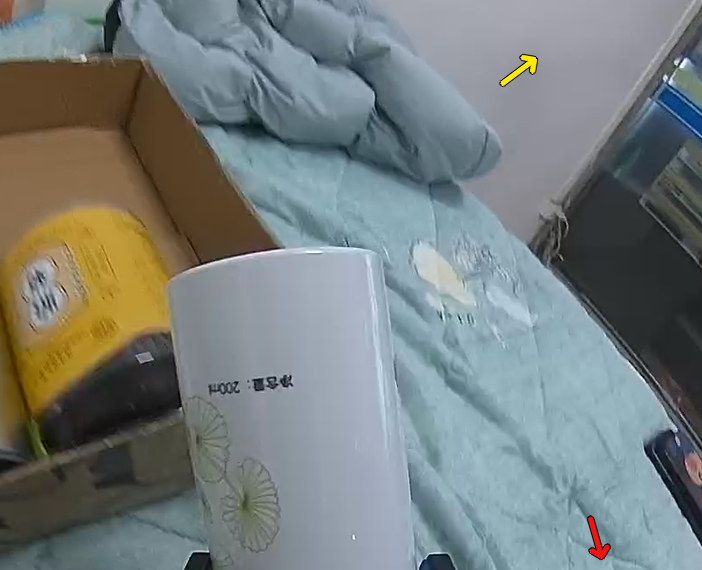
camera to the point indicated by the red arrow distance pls Seen from the camera, the point indicated by the red arrow lies at a depth of 31.1 centimetres.
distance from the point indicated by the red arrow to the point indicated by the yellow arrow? Between the point indicated by the red arrow and the point indicated by the yellow arrow, the distance is 163.5 centimetres.
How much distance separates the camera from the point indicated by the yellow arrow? Along the camera's viewing axis, the point indicated by the yellow arrow is 158.0 centimetres out.
